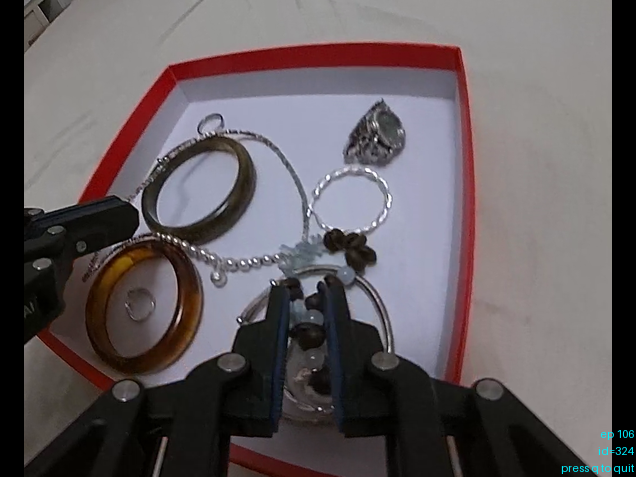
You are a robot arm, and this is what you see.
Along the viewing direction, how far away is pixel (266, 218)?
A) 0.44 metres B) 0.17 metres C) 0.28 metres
B
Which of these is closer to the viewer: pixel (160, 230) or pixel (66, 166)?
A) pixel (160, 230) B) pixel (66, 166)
A
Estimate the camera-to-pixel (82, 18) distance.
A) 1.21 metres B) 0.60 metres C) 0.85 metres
B
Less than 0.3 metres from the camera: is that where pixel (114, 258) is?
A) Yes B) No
A
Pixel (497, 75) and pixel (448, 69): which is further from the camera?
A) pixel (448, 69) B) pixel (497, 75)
B
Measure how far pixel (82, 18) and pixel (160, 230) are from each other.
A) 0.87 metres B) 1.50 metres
A
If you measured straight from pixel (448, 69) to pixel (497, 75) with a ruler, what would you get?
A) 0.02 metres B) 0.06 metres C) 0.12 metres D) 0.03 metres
B
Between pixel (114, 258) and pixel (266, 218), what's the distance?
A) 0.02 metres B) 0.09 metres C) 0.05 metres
B
